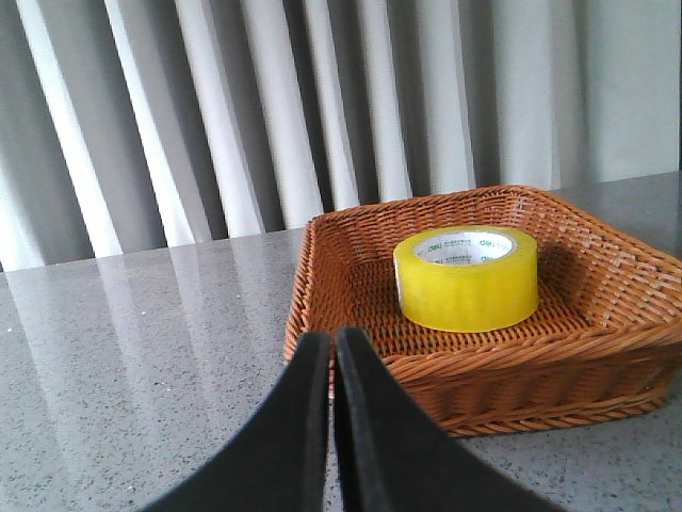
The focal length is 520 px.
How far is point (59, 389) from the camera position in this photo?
0.432 m

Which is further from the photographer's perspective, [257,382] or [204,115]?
[204,115]

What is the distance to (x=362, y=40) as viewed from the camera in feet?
2.411

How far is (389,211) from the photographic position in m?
0.567

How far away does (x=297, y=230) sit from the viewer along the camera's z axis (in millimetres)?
775

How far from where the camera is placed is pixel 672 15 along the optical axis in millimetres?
699

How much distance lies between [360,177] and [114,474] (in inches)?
21.86

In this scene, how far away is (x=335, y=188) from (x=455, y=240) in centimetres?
35.7

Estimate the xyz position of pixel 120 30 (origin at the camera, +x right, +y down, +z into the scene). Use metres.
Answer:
(-0.293, -0.268, 0.700)

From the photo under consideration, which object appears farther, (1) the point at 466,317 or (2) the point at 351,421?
(1) the point at 466,317

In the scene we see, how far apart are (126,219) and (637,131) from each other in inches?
30.22

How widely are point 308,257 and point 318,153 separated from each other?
0.372 m

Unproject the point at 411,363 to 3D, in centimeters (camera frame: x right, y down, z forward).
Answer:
(3.5, 6.6, 26.4)

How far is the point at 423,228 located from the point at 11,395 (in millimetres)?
409

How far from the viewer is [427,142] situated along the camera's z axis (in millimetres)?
779

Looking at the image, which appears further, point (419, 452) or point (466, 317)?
point (466, 317)

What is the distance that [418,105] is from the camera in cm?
76.6

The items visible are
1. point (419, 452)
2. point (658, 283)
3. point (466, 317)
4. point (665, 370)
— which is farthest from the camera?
point (466, 317)

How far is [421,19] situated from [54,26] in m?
0.490

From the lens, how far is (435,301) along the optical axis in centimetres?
39.1

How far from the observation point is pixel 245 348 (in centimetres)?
44.5

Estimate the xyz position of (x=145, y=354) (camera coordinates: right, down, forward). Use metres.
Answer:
(-0.174, 0.108, 0.465)

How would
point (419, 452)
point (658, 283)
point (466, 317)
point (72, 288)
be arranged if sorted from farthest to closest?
point (72, 288)
point (466, 317)
point (658, 283)
point (419, 452)
